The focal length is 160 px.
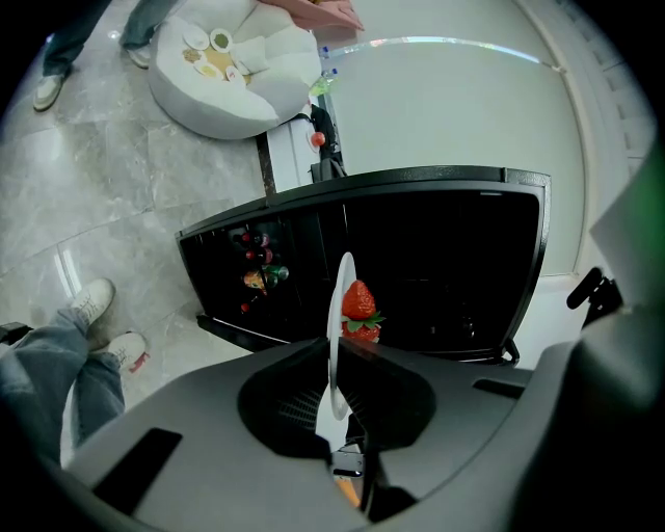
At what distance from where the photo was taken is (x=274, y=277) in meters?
0.519

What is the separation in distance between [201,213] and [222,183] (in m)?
0.203

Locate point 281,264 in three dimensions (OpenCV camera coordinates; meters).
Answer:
(-0.202, 0.003, 0.600)

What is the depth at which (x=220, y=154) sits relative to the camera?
60.4 cm

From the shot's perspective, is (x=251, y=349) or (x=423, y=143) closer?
(x=251, y=349)

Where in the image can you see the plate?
(334,330)

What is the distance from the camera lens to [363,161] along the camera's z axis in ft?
2.821

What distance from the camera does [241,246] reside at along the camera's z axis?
51.2 cm

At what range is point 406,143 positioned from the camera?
73.0 centimetres

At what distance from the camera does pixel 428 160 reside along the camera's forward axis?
0.727 meters

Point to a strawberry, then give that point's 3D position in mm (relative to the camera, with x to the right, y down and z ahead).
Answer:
(358, 303), at (23, 35, 134)

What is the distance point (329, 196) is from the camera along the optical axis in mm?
219

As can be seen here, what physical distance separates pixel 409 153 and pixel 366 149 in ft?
0.857

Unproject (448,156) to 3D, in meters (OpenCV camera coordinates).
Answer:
(0.665, -0.617, 0.674)

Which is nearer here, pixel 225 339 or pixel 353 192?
pixel 353 192

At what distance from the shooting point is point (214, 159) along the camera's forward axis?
22.81 inches

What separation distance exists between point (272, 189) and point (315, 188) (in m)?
0.844

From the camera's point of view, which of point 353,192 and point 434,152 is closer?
point 353,192

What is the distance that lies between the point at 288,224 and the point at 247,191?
48.5cm
